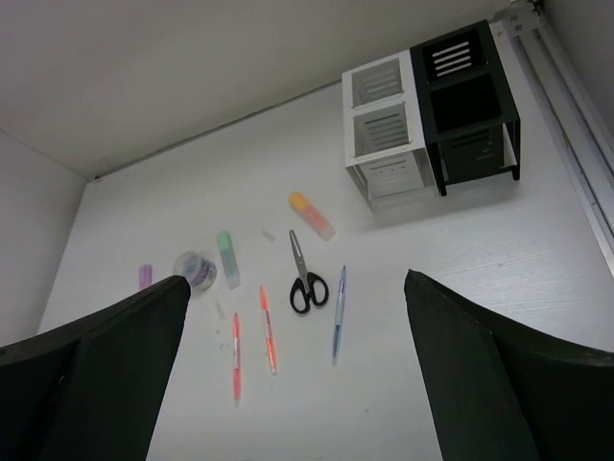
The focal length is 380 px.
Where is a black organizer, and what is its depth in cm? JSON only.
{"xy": [465, 100], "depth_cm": 50.7}
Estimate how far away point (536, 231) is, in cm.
49.5
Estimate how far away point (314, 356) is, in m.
0.55
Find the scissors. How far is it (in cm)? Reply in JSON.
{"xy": [303, 283], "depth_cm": 60.9}
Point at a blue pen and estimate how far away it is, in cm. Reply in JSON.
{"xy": [343, 274], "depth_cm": 58.9}
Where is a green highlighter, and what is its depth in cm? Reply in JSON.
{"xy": [224, 244], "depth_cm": 71.1}
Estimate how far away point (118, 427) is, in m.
0.10
